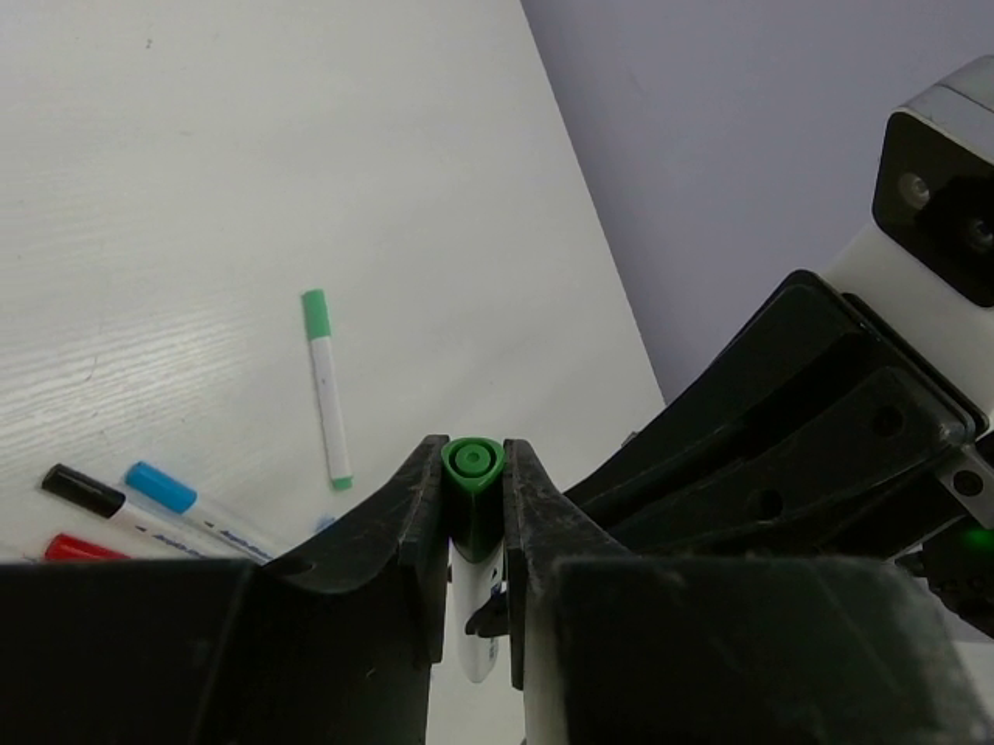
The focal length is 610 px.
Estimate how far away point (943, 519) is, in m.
0.150
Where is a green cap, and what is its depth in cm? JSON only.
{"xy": [316, 309], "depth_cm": 37.4}
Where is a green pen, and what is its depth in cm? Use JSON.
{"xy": [474, 458], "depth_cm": 12.0}
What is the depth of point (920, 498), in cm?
15.3
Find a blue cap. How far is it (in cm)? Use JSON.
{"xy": [146, 480], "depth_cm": 27.9}
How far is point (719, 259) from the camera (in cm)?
68.2
